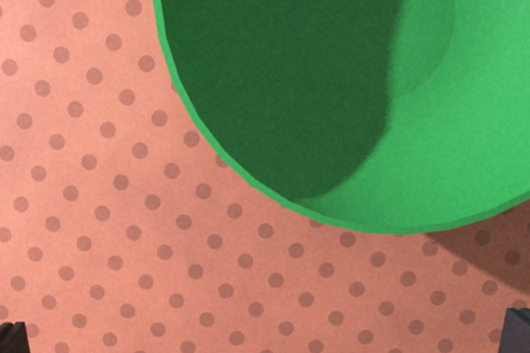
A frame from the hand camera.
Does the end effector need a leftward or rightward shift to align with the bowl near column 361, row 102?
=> right
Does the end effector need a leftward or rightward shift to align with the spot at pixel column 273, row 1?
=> right
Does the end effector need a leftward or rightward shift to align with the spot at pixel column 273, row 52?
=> right
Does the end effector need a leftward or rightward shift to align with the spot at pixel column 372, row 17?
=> right
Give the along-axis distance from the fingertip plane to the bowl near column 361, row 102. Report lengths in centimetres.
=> 13.4
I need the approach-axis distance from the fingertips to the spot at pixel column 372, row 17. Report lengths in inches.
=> 5.5
